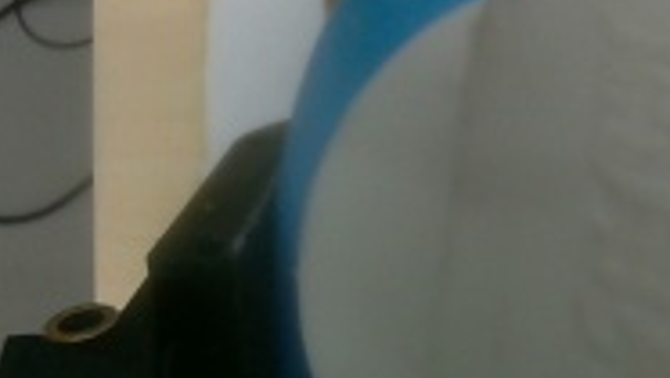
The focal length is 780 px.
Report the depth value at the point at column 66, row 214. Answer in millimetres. Close to 1198 mm.
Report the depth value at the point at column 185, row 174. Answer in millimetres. Close to 478 mm.
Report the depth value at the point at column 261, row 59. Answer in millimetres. Close to 464 mm.
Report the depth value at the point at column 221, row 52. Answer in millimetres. Close to 472 mm.
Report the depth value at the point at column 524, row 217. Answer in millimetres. Close to 60 mm.
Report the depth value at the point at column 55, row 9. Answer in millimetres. Close to 1217 mm.
